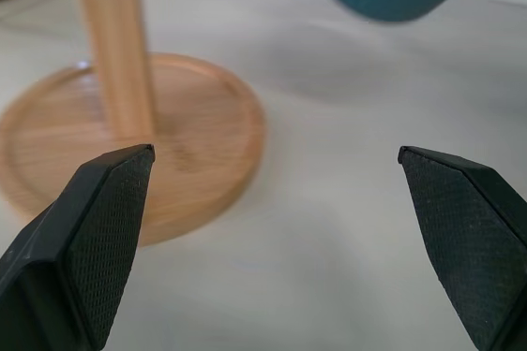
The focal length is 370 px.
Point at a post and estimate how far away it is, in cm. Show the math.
Pixel: (113, 43)
Endpoints: (86, 22), (143, 13)
Size in pixels = √((143 − 86)² + (22 − 13)²) = 58 px
True size ≈ 2.1 cm
Depth = focal length × true size ÷ size in pixels = 370 × 2.1 ÷ 58 = 13.4 cm
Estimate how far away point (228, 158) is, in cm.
17.7
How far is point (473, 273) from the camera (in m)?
0.07
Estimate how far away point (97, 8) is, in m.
0.13
